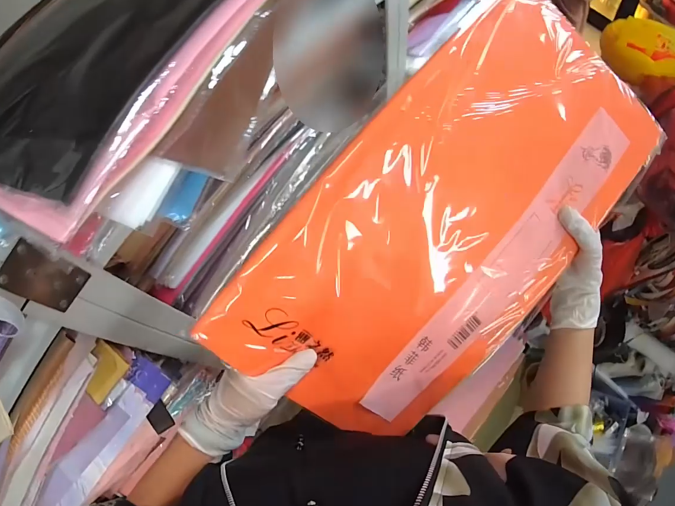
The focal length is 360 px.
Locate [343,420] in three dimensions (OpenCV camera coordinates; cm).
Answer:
(1.1, 17.8, 35.9)

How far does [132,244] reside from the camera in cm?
42.7

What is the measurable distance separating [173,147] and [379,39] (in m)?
0.463

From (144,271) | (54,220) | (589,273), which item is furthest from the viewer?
(144,271)

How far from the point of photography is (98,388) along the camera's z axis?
36.8 centimetres

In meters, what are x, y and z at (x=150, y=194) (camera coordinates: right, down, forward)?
(-0.109, -0.036, 0.193)

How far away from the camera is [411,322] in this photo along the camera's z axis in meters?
0.364

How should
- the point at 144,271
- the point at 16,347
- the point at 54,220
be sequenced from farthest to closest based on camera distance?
the point at 144,271 → the point at 16,347 → the point at 54,220

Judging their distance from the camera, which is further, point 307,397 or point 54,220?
point 307,397

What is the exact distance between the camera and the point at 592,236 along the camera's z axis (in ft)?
1.091

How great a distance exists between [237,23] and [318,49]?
0.323 metres

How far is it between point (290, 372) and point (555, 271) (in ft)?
1.026

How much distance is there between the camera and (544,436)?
278 millimetres

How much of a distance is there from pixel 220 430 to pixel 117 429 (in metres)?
0.236

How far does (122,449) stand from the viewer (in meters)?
0.402

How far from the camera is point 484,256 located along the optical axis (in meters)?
0.360

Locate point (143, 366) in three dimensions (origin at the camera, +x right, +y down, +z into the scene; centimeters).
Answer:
(-27.1, 15.9, 44.1)

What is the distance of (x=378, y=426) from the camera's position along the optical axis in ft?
1.239

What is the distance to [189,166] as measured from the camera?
8.12 inches

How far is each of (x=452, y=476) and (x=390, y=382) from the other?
0.155 m

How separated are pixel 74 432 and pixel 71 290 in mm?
244

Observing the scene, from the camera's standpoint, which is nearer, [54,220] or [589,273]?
[54,220]
